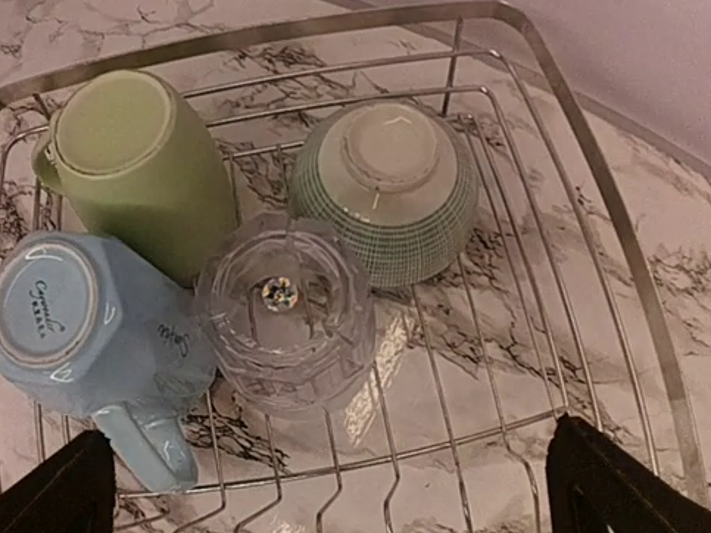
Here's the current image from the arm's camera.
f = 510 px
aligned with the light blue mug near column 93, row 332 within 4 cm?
No
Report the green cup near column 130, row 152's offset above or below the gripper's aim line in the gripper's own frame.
You'd move 2.2 cm up.
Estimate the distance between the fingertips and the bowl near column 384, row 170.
I'd put it at 16.5 cm.
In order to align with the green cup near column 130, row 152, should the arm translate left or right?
Confirmed: left.
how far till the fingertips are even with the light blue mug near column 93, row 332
About 6.0 cm, forward only.
